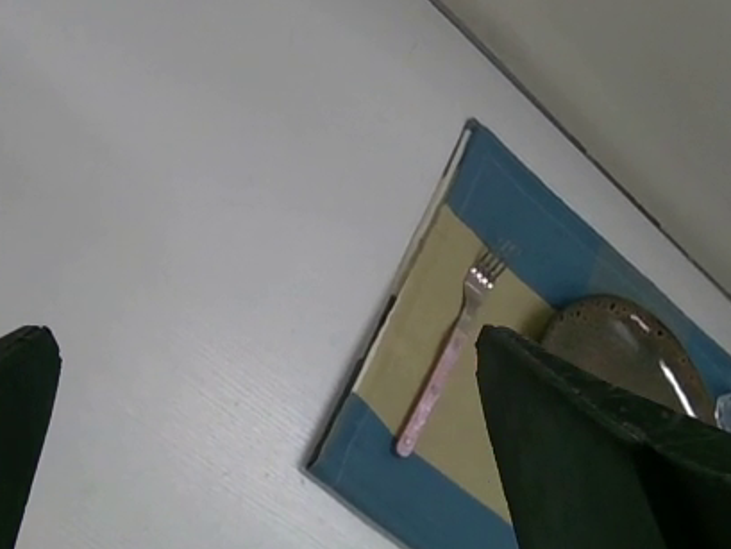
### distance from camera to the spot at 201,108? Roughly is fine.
Somewhere near 50 centimetres.

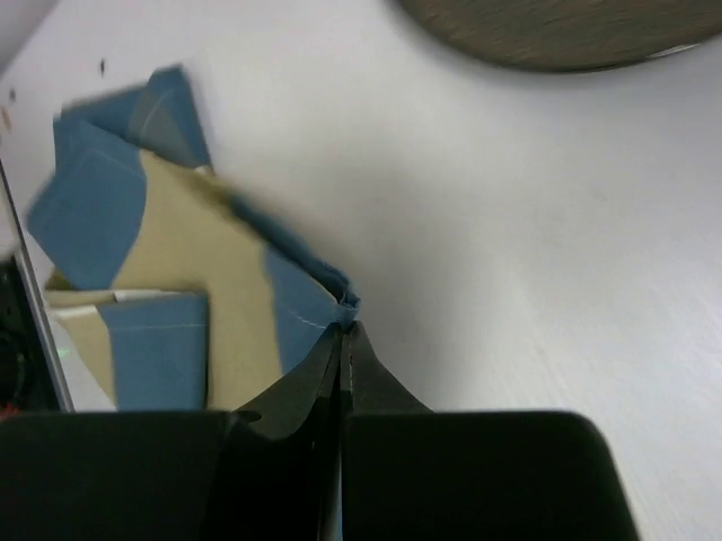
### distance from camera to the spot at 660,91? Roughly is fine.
Somewhere near 20 centimetres.

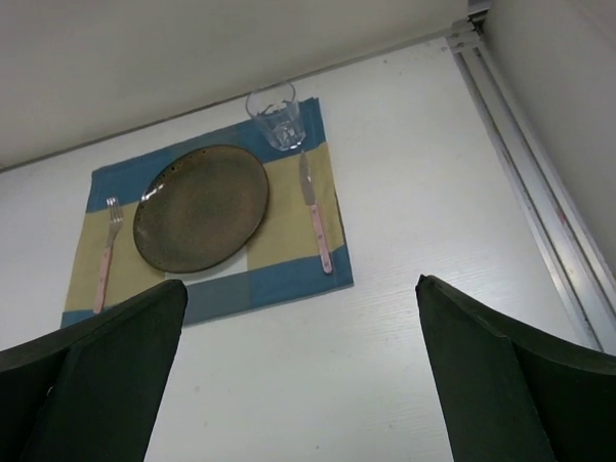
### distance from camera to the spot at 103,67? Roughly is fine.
Somewhere near 74 centimetres.

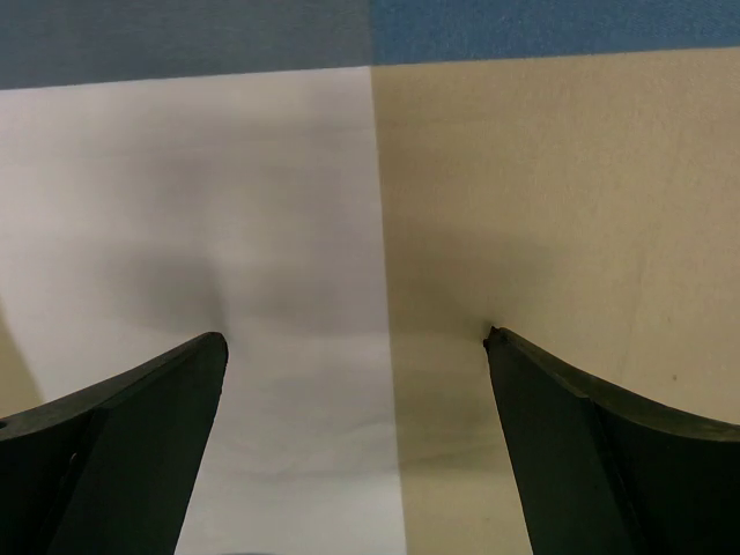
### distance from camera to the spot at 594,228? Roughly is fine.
Somewhere near 13 centimetres.

